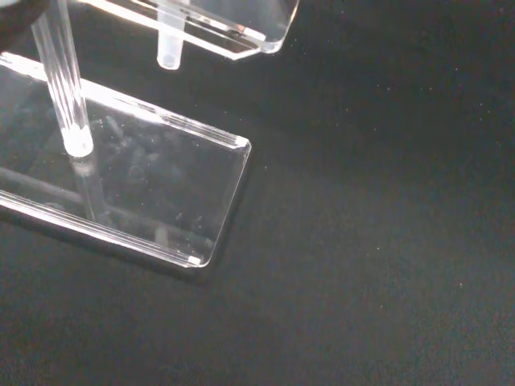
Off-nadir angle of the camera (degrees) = 29
